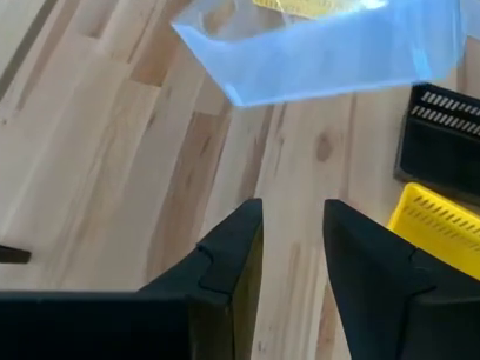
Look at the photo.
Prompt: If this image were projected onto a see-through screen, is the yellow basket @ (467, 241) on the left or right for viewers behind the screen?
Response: Left.

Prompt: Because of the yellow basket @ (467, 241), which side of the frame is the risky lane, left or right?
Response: Right.

